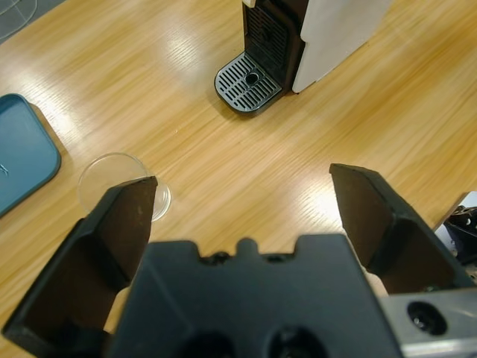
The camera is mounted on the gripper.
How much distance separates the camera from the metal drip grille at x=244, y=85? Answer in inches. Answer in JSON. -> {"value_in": 12.5}
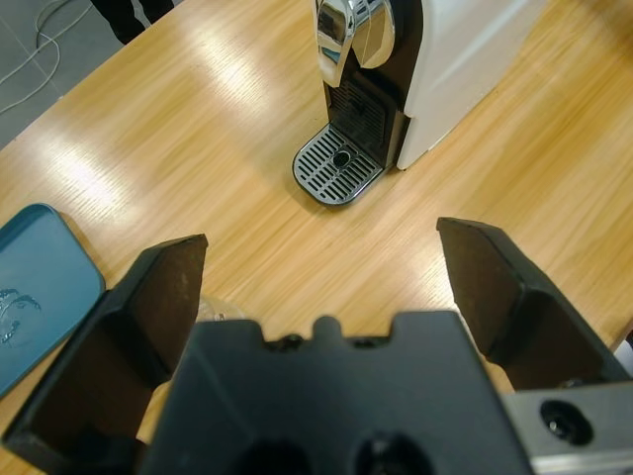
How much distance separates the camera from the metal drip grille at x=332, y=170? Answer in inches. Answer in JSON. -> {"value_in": 12.5}
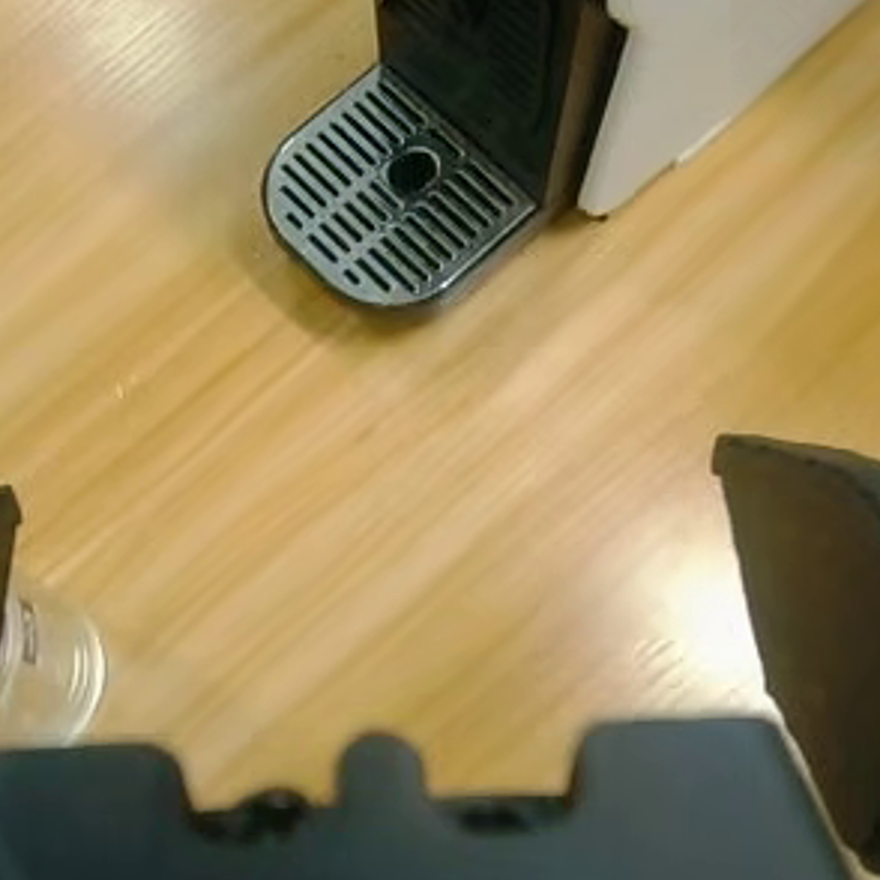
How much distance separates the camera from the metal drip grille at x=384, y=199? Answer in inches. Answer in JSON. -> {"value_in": 12.5}
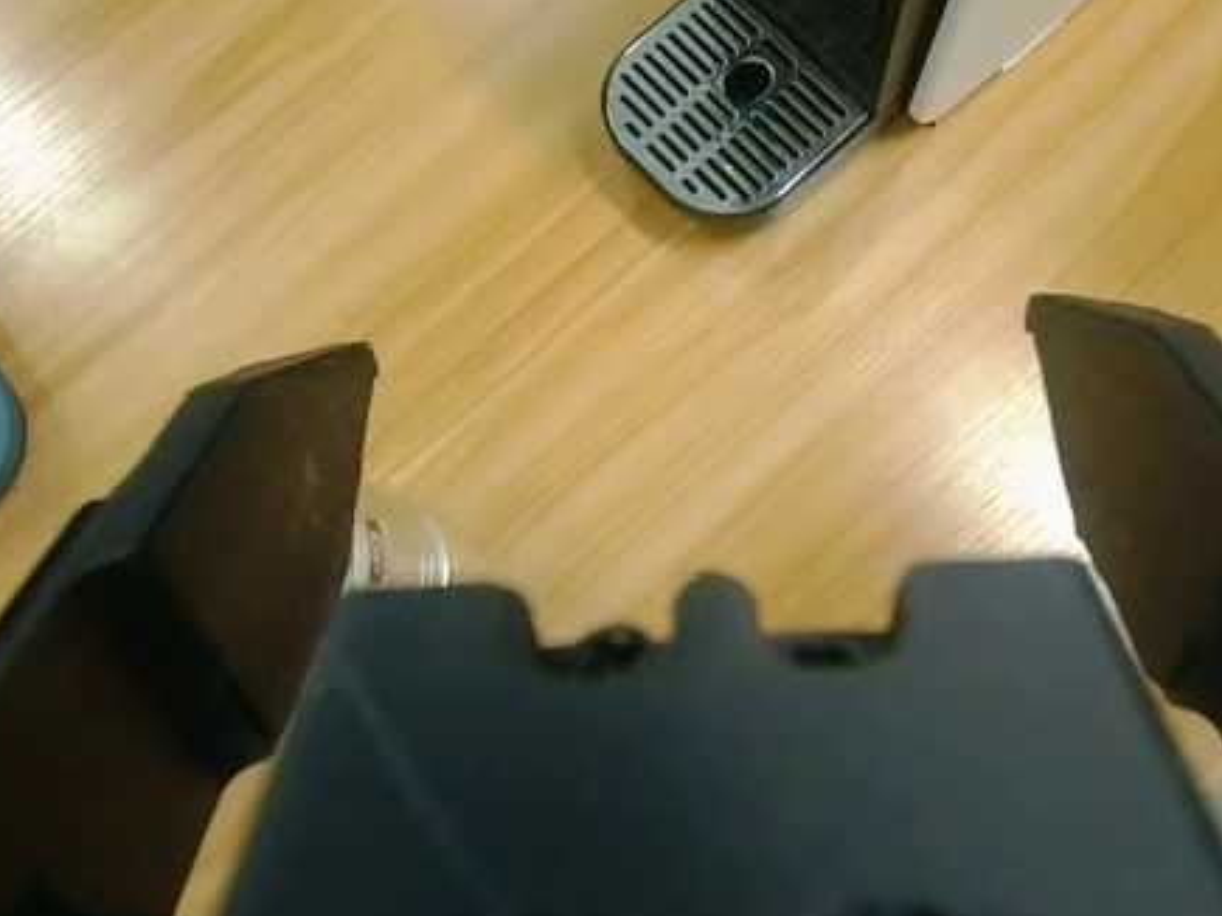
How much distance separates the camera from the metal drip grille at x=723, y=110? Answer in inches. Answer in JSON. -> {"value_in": 12.0}
